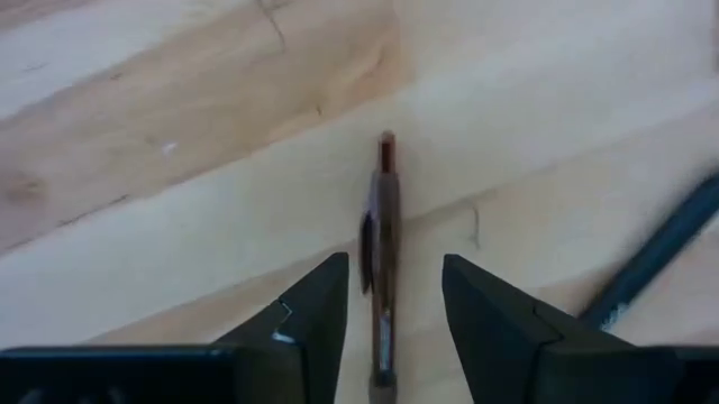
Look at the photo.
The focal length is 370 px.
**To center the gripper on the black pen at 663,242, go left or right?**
right

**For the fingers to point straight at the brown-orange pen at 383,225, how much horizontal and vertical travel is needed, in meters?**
left 0.002, then up 0.002

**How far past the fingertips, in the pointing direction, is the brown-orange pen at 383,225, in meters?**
0.030

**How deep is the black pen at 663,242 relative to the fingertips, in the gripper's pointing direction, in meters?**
0.033

